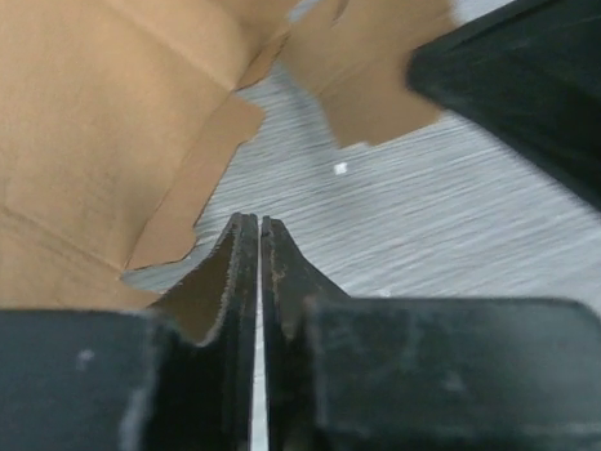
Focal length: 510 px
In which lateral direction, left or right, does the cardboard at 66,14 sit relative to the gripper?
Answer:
left
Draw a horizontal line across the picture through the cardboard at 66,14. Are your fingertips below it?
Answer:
yes
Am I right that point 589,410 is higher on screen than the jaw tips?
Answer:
no
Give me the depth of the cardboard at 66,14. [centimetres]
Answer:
around 19 centimeters
